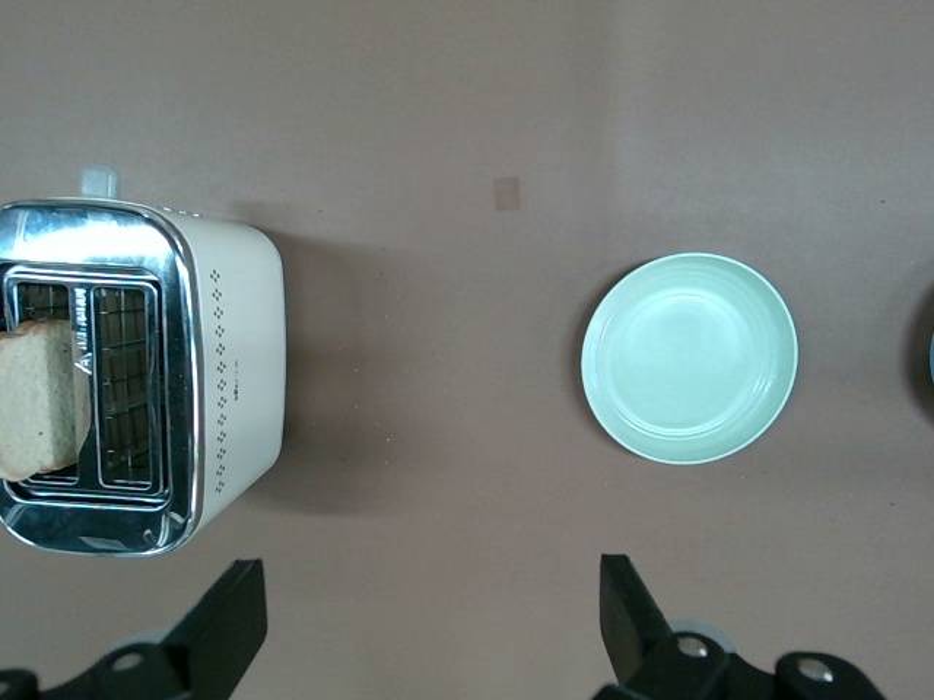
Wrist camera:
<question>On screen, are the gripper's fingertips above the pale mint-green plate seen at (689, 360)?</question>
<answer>no</answer>
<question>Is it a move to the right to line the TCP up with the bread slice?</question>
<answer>no</answer>
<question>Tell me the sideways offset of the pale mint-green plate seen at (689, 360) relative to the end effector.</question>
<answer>216 millimeters right</answer>
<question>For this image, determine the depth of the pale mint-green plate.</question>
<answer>535 millimeters</answer>
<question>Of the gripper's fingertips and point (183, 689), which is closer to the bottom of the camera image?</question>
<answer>point (183, 689)</answer>
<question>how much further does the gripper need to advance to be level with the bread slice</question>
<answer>213 millimeters</answer>
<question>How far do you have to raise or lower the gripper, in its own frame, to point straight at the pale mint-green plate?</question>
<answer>25 millimeters up</answer>
